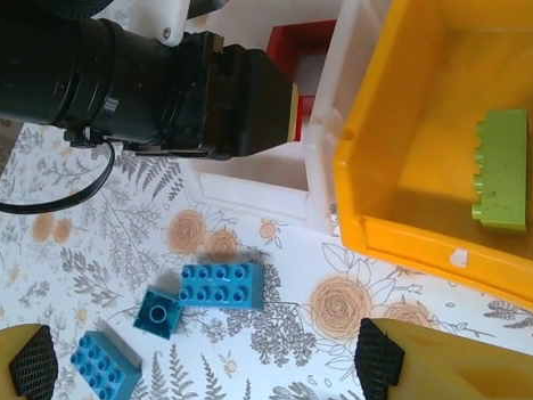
[request] If the gripper moved right, as seen from its wrist camera, would that carry it toward the lime green brick at pixel (x=502, y=171)?
[reply] yes
[request] If someone wants the gripper to back off from the lime green brick at pixel (x=502, y=171), which way, right or left, should they move it in the camera's view?
[reply] left
[request] From which side should air be blown at the yellow-orange container at pixel (x=379, y=152) to move it toward the photo's middle, right or left?
[reply] right
